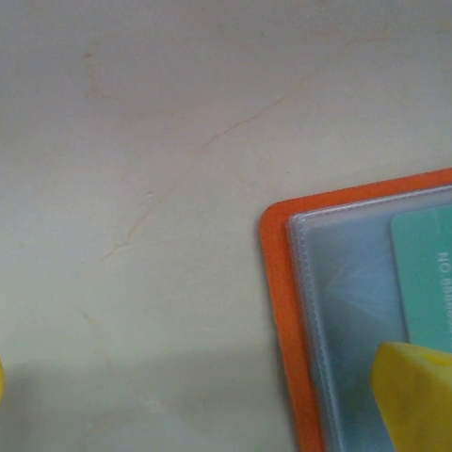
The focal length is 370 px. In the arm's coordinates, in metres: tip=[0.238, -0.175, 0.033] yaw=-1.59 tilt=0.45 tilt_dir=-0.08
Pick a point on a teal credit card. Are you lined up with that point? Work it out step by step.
Teal credit card: at (435, 240)
Where the gripper would land: (183, 339)
Offset right in the picture ≈ 0.070 m
Offset up in the picture ≈ 0.029 m
Picture right, in the arm's axes = (cos(yaw), sin(yaw)) = (cos(-1.59), sin(-1.59)) = (-0.019, -1.000)
Picture up, in the arm's axes = (-sin(yaw), cos(yaw)) = (1.000, -0.019)
Move = offset right × picture right + offset up × picture up = 0.070 × (-0.019, -1.000) + 0.029 × (1.000, -0.019) = (0.028, -0.071) m
Target = tip + move = (0.238, -0.175) + (0.028, -0.071) = (0.266, -0.246) m
Length of the move = √(0.028² + (-0.071)²) = 0.076 m
Lined up (within 0.02 m)? 0.076 ≥ 0.02, so no
